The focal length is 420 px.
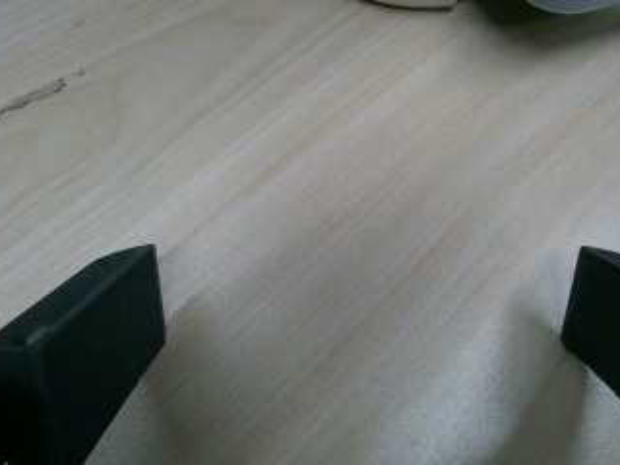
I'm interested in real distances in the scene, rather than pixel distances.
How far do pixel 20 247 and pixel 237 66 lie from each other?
0.274ft

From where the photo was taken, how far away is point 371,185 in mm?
119

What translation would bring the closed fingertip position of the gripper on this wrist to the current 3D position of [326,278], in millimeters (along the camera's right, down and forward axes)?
(-10, 4, -6)

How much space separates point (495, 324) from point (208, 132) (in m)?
0.10

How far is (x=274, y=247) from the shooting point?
0.11 m

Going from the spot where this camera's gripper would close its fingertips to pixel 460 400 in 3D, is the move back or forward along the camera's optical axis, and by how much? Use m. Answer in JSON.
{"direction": "back", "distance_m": 0.020}

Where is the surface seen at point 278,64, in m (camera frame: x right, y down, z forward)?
(-0.011, -0.056, 0.140)

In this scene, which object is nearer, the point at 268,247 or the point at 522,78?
the point at 268,247

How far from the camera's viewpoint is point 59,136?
130 millimetres

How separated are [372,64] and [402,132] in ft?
0.10

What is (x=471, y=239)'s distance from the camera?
0.361 feet

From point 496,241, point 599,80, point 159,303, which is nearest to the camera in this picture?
point 159,303

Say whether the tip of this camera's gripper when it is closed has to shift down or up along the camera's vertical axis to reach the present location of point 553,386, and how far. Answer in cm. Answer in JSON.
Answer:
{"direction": "down", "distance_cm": 2.8}

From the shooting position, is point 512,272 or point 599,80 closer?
point 512,272

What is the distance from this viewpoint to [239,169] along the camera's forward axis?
0.12 metres

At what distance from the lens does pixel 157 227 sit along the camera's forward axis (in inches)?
4.53

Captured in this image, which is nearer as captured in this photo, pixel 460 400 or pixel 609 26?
pixel 460 400

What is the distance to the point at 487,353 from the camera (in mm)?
97

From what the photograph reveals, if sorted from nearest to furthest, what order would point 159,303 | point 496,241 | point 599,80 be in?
1. point 159,303
2. point 496,241
3. point 599,80

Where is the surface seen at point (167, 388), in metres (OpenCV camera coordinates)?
(-0.032, 0.036, 0.097)

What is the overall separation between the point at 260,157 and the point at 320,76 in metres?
0.04

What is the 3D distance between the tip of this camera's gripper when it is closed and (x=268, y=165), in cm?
3.9

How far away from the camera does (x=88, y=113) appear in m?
0.13

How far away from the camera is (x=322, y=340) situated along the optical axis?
10.0 centimetres

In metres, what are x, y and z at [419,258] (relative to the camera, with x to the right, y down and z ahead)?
(0.028, 0.007, 0.108)

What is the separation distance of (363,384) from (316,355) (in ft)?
0.04
